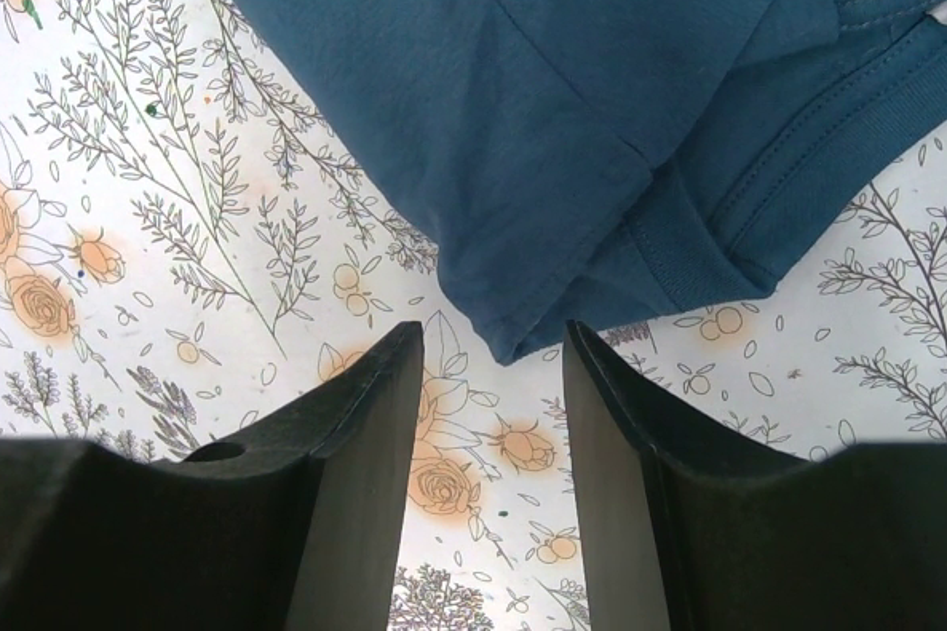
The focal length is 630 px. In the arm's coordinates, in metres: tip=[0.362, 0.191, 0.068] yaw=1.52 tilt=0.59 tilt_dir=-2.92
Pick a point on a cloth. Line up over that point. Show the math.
Cloth: at (813, 368)
Going straight down, the gripper lands at: (517, 277)
Offset right in the picture: about 0.091 m
Offset up in the picture: about -0.028 m
Picture right, in the arm's axes = (cos(yaw), sin(yaw)) = (cos(1.52), sin(1.52)) = (0.051, 0.999)
Picture up, in the arm's axes = (-sin(yaw), cos(yaw)) = (-0.999, 0.051)
Move = offset right * picture right + offset up * picture up = 0.091 * (0.051, 0.999) + (-0.028) * (-0.999, 0.051) = (0.033, 0.089) m
Target = tip + move = (0.362, 0.191) + (0.033, 0.089) = (0.395, 0.280) m
Length of the move = sqrt(0.033^2 + 0.089^2) = 0.095 m
Lined up already (within 0.02 m)? 0.095 >= 0.02, so no
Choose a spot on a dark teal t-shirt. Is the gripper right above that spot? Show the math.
Dark teal t-shirt: at (622, 80)
Going straight down, the gripper lands at: (517, 277)
Offset right in the picture: about 0.027 m
Offset up in the picture: about 0.057 m
Picture right, in the arm's axes = (cos(yaw), sin(yaw)) = (cos(1.52), sin(1.52)) = (0.051, 0.999)
Picture up, in the arm's axes = (-sin(yaw), cos(yaw)) = (-0.999, 0.051)
Move = offset right * picture right + offset up * picture up = 0.027 * (0.051, 0.999) + 0.057 * (-0.999, 0.051) = (-0.056, 0.030) m
Target = tip + move = (0.362, 0.191) + (-0.056, 0.030) = (0.306, 0.221) m
Length of the move = sqrt((-0.056)^2 + 0.030^2) = 0.064 m
Lined up (within 0.02 m)? 0.064 >= 0.02, so no
